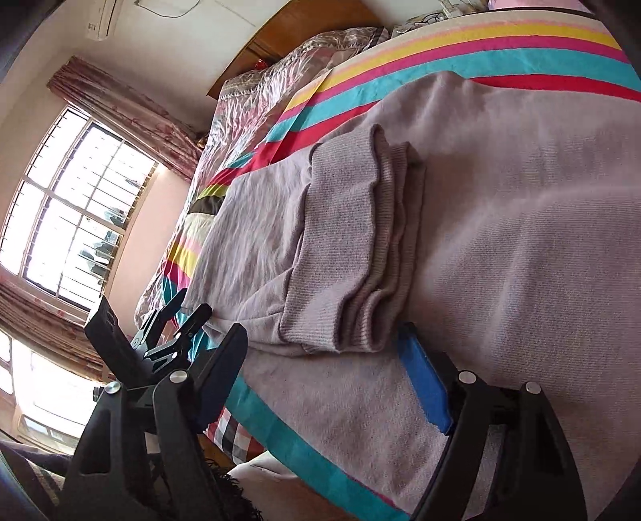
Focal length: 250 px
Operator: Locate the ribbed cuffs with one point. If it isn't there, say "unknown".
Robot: <353, 257>
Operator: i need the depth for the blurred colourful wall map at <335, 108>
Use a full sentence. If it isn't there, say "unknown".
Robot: unknown
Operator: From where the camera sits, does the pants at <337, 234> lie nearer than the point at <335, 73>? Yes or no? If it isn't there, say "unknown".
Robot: Yes
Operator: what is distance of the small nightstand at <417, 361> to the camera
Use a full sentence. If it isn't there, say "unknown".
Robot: unknown
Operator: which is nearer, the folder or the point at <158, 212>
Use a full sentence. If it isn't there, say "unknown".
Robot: unknown
